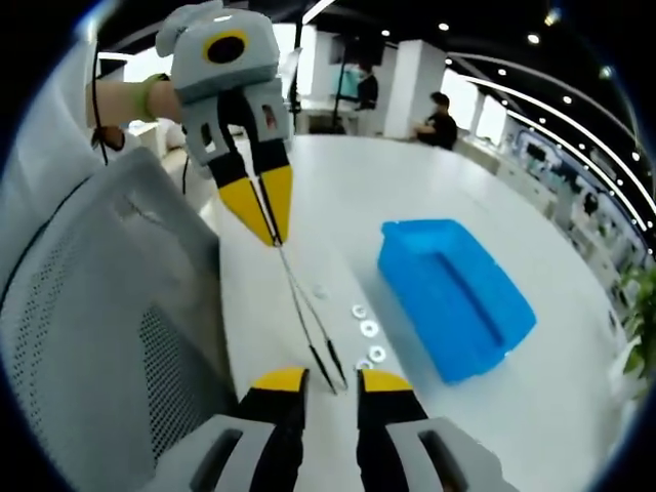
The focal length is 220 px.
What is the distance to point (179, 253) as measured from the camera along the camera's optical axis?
190 millimetres

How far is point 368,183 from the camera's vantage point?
0.414 m

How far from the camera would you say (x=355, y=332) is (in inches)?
7.31

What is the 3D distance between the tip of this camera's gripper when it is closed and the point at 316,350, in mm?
49

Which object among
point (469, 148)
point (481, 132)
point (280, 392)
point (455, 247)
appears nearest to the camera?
point (280, 392)

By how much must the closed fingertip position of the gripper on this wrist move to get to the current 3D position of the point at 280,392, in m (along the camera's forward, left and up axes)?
(-0.051, 0.024, 0.010)

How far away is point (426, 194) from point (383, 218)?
0.181 metres

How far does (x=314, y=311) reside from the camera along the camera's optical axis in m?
0.197

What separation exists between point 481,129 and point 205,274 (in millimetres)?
6241

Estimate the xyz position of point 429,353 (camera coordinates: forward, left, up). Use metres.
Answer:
(0.171, -0.091, -0.083)

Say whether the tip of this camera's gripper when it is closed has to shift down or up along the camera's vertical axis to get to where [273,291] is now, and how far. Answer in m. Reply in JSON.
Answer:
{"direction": "up", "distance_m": 0.033}

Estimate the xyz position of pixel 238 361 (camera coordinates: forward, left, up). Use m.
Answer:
(0.152, 0.075, -0.081)

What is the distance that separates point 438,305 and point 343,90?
2001 millimetres

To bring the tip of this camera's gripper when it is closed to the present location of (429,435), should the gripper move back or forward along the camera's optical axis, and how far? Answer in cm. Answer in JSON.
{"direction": "back", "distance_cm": 8.1}

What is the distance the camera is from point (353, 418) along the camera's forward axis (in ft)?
0.429

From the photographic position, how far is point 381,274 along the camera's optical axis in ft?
0.788

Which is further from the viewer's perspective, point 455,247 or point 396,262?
point 455,247

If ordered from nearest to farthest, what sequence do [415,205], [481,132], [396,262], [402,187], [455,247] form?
[396,262], [455,247], [415,205], [402,187], [481,132]

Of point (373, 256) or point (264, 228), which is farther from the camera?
point (373, 256)

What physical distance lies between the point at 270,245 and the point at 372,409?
0.108 metres

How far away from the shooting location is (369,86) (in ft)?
5.353

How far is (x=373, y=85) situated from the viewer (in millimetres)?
1635

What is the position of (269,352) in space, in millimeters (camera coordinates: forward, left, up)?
(163, 51, -74)

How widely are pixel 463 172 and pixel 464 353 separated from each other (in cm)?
78.0

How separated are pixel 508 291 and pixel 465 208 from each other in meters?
0.300

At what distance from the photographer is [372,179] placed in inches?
16.99

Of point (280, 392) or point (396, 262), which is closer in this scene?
point (280, 392)
